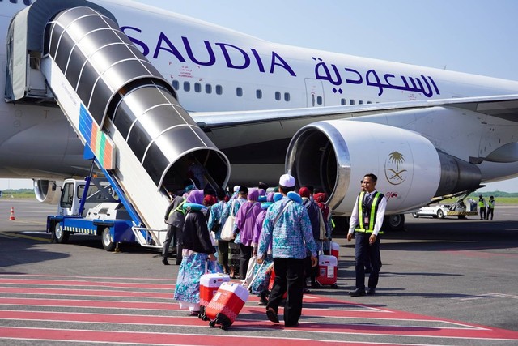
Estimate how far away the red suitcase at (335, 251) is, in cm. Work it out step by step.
Endpoints: (336, 242), (336, 258)
Physical span ≈ 23.9 cm
Span in pixels = 258 - 242 = 16 px
Focal length ≈ 680 px
Depth = focal length × physical span / span in pixels = 680 × 23.9 / 16 = 1015.7 cm
